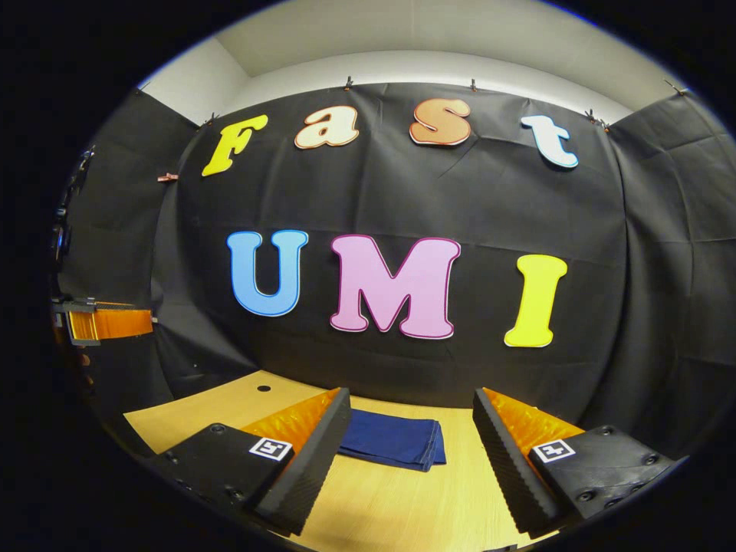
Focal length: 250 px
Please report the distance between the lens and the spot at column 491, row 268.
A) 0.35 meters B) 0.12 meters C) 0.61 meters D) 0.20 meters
C
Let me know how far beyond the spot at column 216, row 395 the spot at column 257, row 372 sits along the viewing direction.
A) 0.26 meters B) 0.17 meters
A
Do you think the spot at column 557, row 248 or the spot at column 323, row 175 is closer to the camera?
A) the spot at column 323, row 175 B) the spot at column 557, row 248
B
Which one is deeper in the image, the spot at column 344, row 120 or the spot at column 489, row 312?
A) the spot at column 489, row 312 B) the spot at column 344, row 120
B
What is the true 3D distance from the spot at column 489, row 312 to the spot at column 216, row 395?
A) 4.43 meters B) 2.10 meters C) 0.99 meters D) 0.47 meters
C
